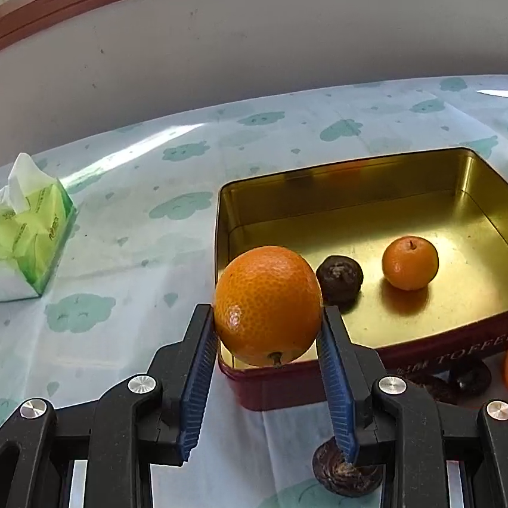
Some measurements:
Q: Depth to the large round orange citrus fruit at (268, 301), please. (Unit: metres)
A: 0.103 meters.
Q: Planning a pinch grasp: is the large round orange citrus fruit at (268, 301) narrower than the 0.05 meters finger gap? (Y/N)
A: Y.
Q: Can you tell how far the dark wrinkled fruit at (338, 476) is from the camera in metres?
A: 0.145 meters.
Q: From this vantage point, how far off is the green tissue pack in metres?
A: 0.271 meters.
